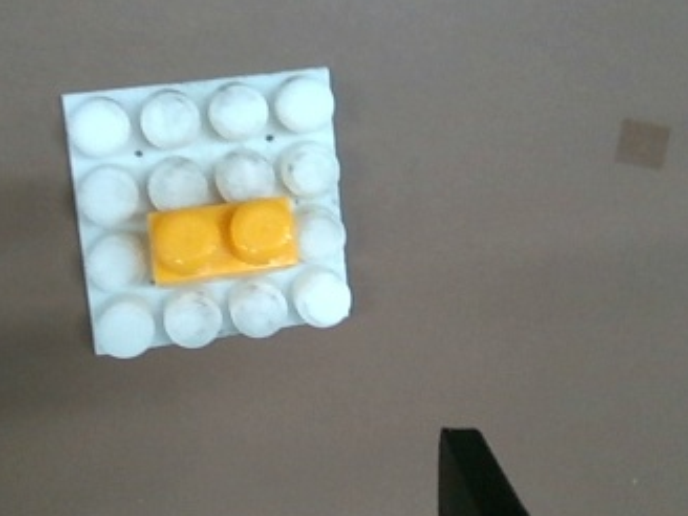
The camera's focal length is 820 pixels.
Input: To centre the small orange-yellow plastic two-stud brick at 217,240 by extending the frame, which side should I extend, left or right?
Output: left
Input: If the robot collected items in top-down order as shown in the photo, which of the block at 212,152 or the small orange-yellow plastic two-stud brick at 217,240 would be collected later?
Output: the small orange-yellow plastic two-stud brick
Input: With a dark bar growing down from the image's top, would the small orange-yellow plastic two-stud brick at 217,240 stay uncovered longer than the block at 212,152?
Output: yes
Input: For the small orange-yellow plastic two-stud brick at 217,240 to come early in a sideways sweep across the picture, which side should the sweep start on, left or right?
Output: left
Input: If a lidar swept both from the same distance, which of the small orange-yellow plastic two-stud brick at 217,240 or the block at 212,152 would it hit with fewer beams?
Output: the small orange-yellow plastic two-stud brick
Input: False or true: the small orange-yellow plastic two-stud brick at 217,240 is not smaller than the block at 212,152 in real life?
Output: false
